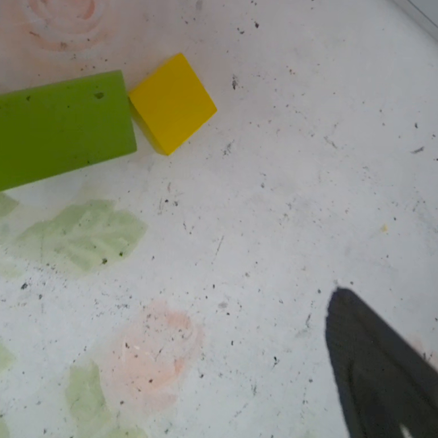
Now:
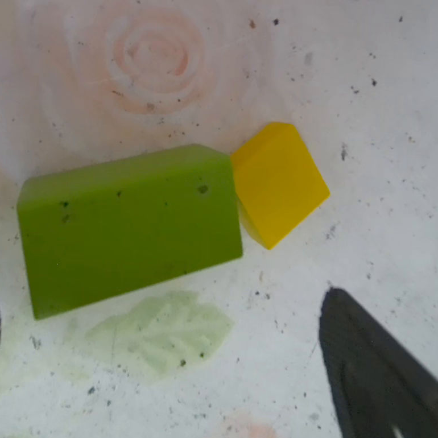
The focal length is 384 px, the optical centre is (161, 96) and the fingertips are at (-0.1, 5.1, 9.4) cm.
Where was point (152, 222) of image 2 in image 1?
[58, 122]
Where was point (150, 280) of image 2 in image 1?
[59, 169]
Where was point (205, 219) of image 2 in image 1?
[102, 119]
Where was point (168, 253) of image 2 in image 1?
[73, 148]
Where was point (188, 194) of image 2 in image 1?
[87, 99]
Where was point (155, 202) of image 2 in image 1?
[59, 106]
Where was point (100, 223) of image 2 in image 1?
[14, 123]
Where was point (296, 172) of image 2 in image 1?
[186, 92]
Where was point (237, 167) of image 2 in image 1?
[136, 88]
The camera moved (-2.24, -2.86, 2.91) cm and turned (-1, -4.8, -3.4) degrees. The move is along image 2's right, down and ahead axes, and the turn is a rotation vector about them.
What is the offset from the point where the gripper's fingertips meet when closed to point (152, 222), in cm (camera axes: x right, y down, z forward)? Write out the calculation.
Match in image 1: (58, 122)
Lens distortion: small
With the camera's turn undone = (58, 122) rotated by (1, 4.8, 3.4) degrees = (91, 110)
Shift in y = 110 - 222 = -112 px
Pixels from centre = 110 - 96 = 14 px
Depth = (focal length * move down - pixels from centre * move ahead) / shift = (384 * (-2.86) - 14 * 2.91) / (-112) = (-1098.24 - 40.74) / (-112) = -1138.98 / (-112) = 10.2 cm
Right of the camera: about -0.2 cm
Down from the camera: about 3.1 cm
Offset = (right, down, depth) - fingertips = (-0.2, 3.1, 10.2) - (-0.1, 5.1, 9.4) = (-0.1, -2.0, 0.8) cm
Would closing now pinch that exact spot? no
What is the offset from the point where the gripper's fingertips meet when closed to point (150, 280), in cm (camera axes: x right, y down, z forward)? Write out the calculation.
Match in image 1: (59, 169)
Lens distortion: small
With the camera's turn undone = (59, 169) rotated by (1, 4.8, 3.4) degrees = (89, 156)
Shift in y = 156 - 280 = -124 px
Pixels from centre = 156 - 96 = 60 px
Depth = (focal length * move down - pixels from centre * move ahead) / shift = (384 * (-2.86) - 60 * 2.91) / (-124) = (-1098.24 - 174.6) / (-124) = -1272.84 / (-124) = 10.3 cm
Right of the camera: about -0.3 cm
Down from the camera: about 4.6 cm
Offset = (right, down, depth) - fingertips = (-0.3, 4.6, 10.3) - (-0.1, 5.1, 9.4) = (-0.2, -0.5, 0.9) cm
Would closing now pinch that exact spot? maybe
